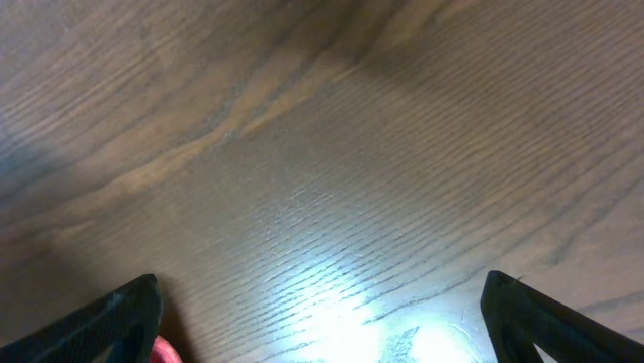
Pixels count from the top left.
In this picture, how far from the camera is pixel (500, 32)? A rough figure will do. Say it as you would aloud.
Twenty-one centimetres
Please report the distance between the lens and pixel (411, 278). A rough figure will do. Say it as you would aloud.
Twenty-three centimetres
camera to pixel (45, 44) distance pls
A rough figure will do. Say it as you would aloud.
Twenty-five centimetres
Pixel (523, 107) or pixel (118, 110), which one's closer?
Pixel (523, 107)
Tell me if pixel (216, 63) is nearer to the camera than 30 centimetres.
Yes
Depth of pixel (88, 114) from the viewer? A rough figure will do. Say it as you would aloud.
Twenty-five centimetres
